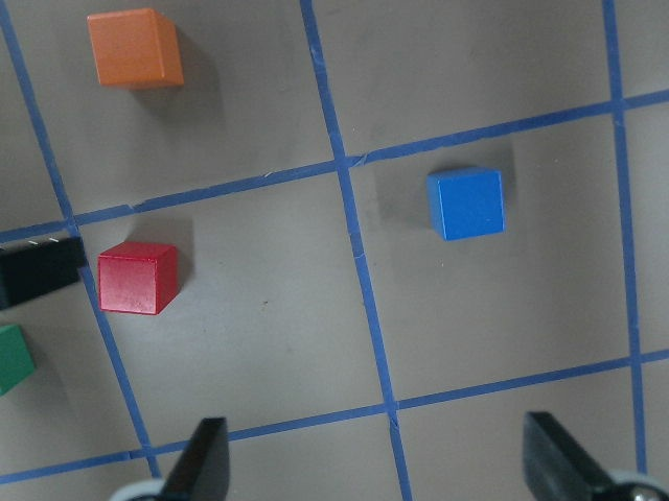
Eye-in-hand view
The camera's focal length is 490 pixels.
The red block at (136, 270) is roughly 0.062 m across.
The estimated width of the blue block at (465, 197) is 0.056 m.
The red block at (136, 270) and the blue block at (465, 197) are 0.262 m apart.
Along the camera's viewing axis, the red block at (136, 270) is 0.384 m out.
